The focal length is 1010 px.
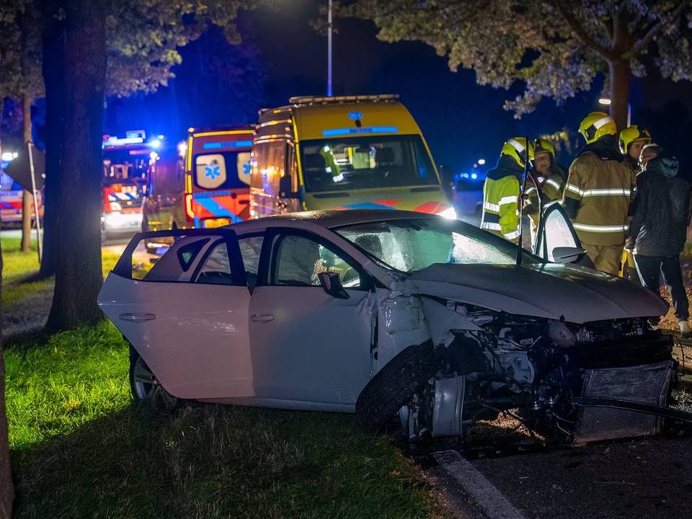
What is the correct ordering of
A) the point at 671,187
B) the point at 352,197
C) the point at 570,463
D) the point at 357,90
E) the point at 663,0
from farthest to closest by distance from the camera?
the point at 357,90, the point at 663,0, the point at 352,197, the point at 671,187, the point at 570,463

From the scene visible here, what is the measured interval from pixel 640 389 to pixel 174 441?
111 inches

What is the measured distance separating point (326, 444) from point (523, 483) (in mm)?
1308

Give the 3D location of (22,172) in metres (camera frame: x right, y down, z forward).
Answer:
(-5.82, -1.56, 18.40)

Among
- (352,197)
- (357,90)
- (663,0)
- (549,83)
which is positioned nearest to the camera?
(352,197)

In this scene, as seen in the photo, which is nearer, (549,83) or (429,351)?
(429,351)

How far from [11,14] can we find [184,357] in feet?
44.0

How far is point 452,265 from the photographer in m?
6.03

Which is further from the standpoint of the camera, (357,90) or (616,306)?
(357,90)

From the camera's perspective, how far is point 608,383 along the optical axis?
5.45 metres

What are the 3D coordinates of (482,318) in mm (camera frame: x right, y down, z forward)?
(768, 334, 5691)

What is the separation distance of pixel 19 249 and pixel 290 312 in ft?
72.0

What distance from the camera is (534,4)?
18.2m

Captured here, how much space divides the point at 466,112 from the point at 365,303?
50.5 metres

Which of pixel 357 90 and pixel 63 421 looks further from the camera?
pixel 357 90

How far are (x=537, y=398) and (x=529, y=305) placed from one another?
55cm

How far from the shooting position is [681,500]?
4.81 meters

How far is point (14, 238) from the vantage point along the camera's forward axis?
1203 inches

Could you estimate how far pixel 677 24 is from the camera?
17002mm

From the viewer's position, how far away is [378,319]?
5.90 metres

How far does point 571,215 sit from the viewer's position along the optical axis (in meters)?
8.91

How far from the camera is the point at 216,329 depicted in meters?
6.54

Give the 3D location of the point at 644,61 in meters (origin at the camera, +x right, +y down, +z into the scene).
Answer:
(6.15, -4.08, 20.79)
